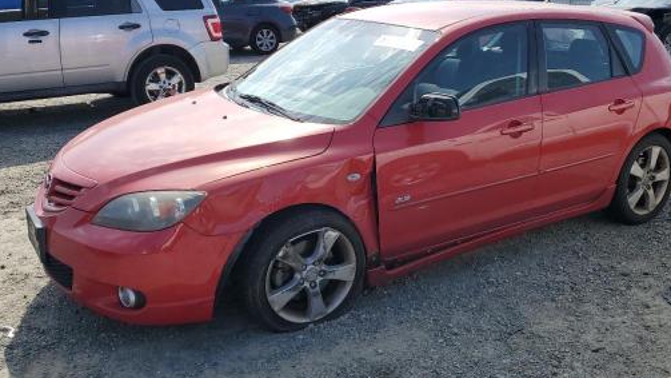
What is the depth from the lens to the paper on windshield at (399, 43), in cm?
434.4
